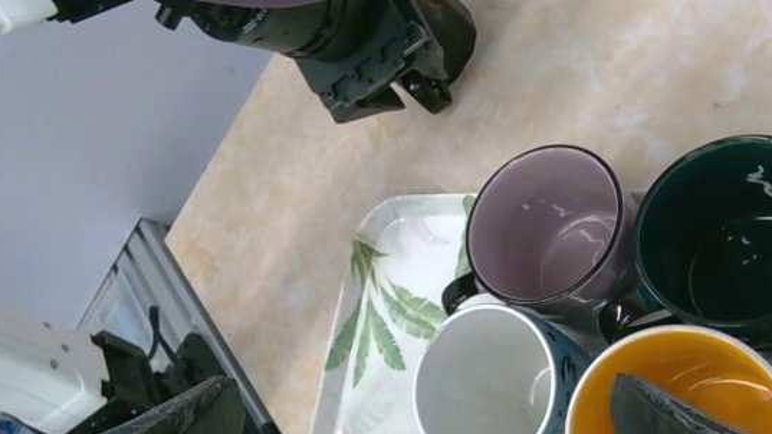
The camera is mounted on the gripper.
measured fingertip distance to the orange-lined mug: 14 cm
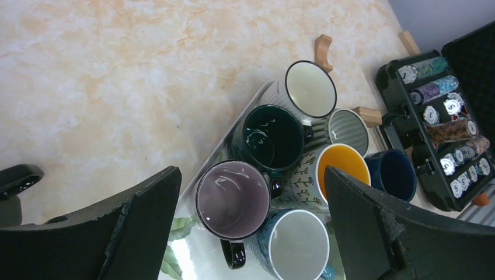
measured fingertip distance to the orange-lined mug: 19 cm
